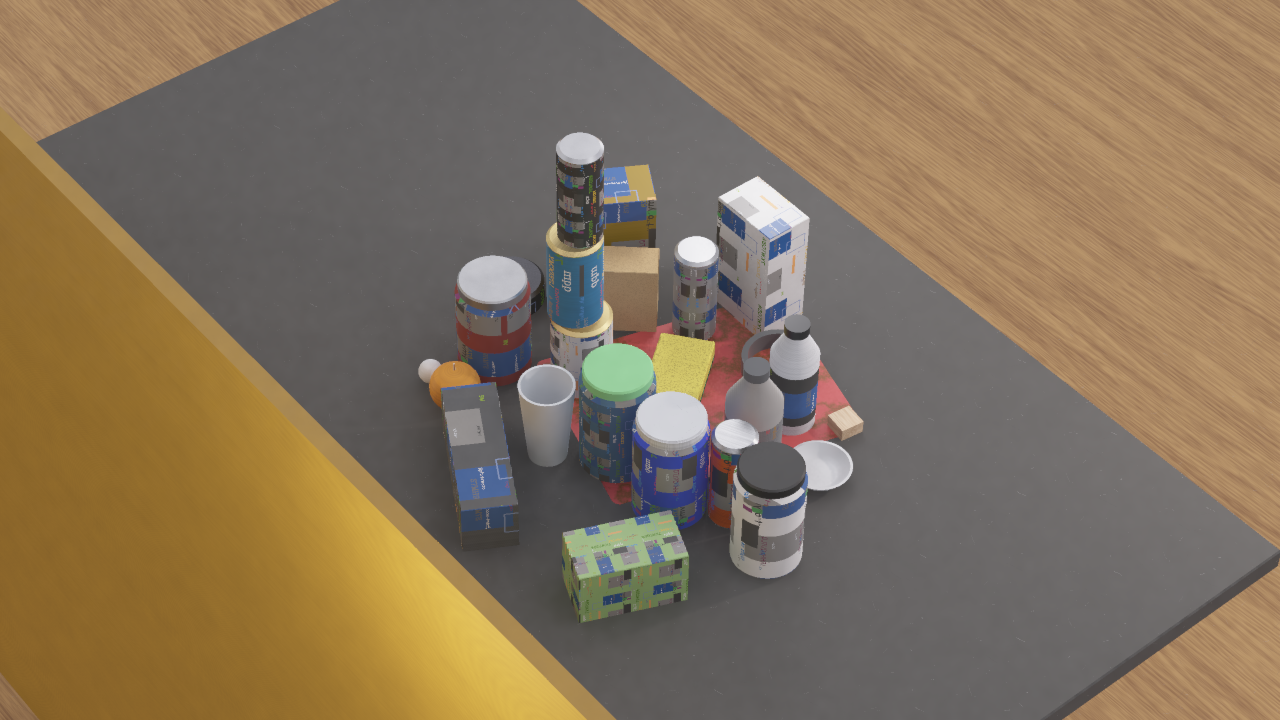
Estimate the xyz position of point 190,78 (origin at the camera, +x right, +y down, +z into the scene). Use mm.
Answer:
(-600, -376, 3697)

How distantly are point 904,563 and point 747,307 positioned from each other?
1.350 feet

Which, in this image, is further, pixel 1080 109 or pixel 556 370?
pixel 1080 109

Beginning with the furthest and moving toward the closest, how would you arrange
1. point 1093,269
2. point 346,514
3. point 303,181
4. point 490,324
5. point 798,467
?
point 1093,269 > point 303,181 > point 490,324 > point 798,467 > point 346,514

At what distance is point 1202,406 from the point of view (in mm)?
4487

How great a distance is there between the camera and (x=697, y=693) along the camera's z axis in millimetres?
2982

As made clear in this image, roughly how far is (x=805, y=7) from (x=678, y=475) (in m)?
2.292

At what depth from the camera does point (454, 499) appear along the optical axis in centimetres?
316.7

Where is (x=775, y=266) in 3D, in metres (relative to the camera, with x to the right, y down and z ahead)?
(0.160, -0.111, 3.278)

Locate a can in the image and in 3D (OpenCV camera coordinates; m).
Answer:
(574, 282), at (-0.075, -0.088, 3.156)

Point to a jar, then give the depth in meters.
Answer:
(670, 457), 3.050 meters

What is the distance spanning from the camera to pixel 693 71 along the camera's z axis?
506.9 centimetres

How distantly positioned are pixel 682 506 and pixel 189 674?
2.129 feet

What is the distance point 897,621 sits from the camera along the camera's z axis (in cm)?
305.5

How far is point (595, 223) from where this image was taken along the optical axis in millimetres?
3108

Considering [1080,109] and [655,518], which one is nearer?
[655,518]

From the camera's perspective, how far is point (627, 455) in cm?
315.5

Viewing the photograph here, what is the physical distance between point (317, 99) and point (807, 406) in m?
0.864

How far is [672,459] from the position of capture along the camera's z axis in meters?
3.052
